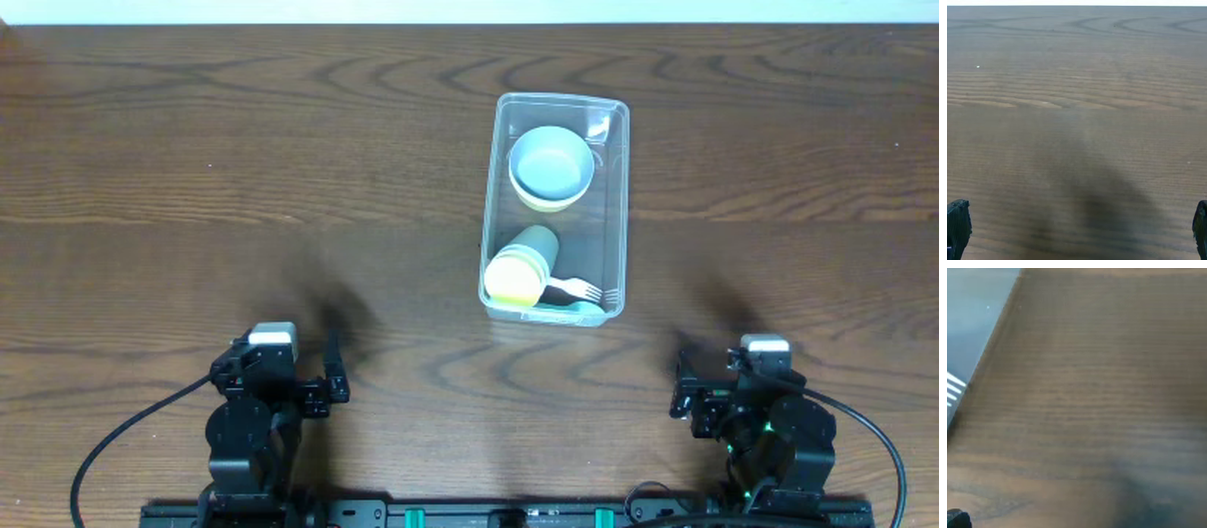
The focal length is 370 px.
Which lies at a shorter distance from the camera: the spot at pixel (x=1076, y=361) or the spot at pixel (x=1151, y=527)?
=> the spot at pixel (x=1151, y=527)
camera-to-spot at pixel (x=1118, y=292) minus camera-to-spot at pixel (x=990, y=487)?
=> ~0.073 m
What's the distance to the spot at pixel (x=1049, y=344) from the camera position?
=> ~0.273 m
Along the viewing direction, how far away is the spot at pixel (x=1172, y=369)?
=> ~0.243 m
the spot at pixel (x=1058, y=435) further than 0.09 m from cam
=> yep
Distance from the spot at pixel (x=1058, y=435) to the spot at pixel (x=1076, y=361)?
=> ~0.058 m
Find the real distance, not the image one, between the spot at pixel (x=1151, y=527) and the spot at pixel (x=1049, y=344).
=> ~0.147 m
